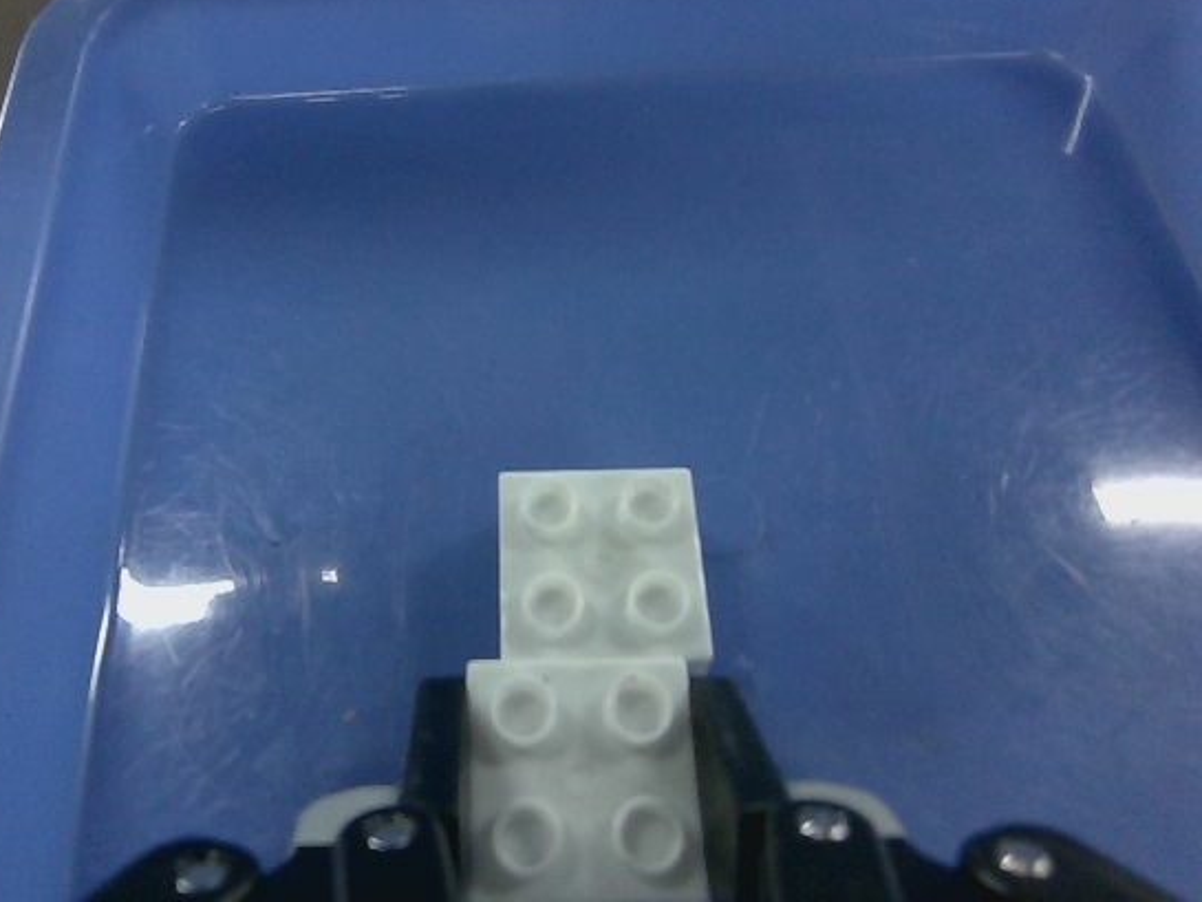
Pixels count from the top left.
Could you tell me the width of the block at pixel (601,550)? Roughly 31 millimetres.
